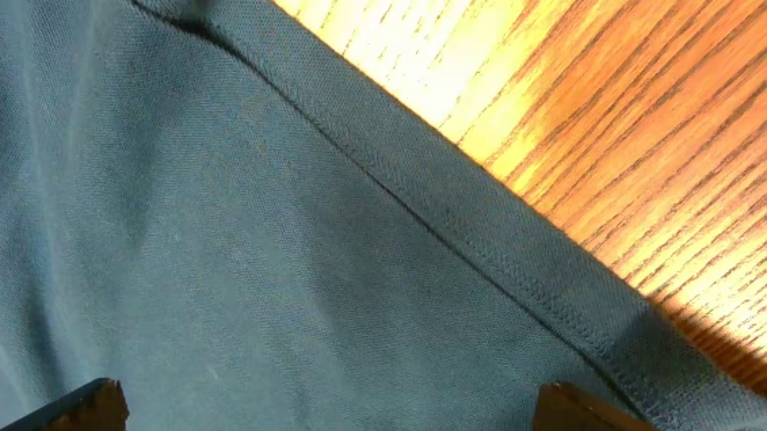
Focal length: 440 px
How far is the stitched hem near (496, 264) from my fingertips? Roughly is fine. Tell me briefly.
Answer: Roughly 8 cm.
